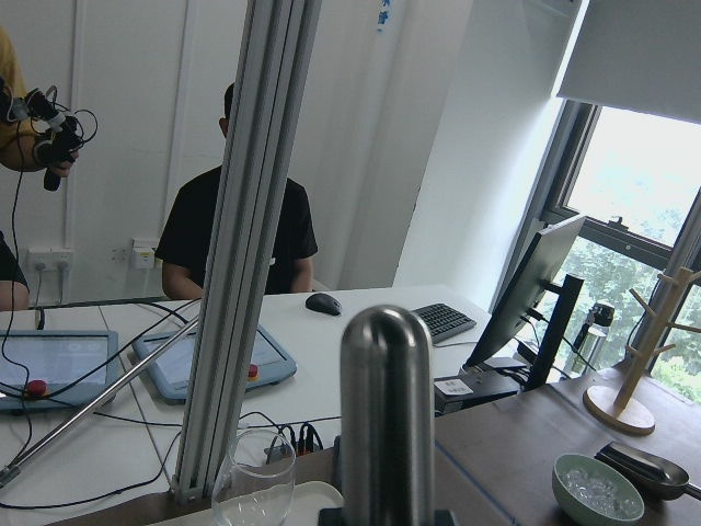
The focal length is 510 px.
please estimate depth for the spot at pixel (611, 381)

Approximately 124.3cm

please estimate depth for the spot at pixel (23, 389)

Approximately 84.9cm

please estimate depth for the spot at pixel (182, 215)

Approximately 155.5cm

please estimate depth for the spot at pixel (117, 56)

Approximately 216.5cm

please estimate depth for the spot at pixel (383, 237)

Approximately 265.6cm

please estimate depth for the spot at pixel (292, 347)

Approximately 124.2cm

